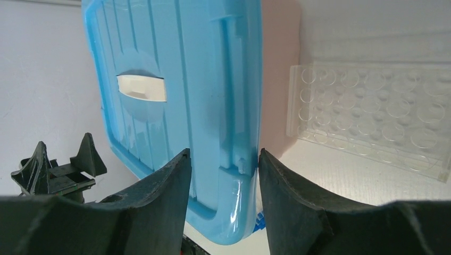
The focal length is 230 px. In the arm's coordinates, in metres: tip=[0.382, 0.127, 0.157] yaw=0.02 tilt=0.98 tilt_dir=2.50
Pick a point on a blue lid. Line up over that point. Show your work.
Blue lid: at (186, 42)
Spot straight below the gripper: (225, 153)
Error right in the image ≈ -0.033 m
Error up in the image ≈ 0.068 m
Image right, in the arm's axes = (cos(yaw), sin(yaw)) = (cos(0.02), sin(0.02)) = (1.000, 0.020)
Image up, in the arm's axes = (-sin(yaw), cos(yaw)) = (-0.020, 1.000)
Move = error right × image right + error up × image up = -0.033 × (1.000, 0.020) + 0.068 × (-0.020, 1.000) = (-0.034, 0.067) m
Goal = tip + move = (0.382, 0.127) + (-0.034, 0.067) = (0.348, 0.194) m
Length of the move = √((-0.034)² + 0.067²) = 0.075 m
Lined up already (within 0.02 m)? 0.075 ≥ 0.02, so no
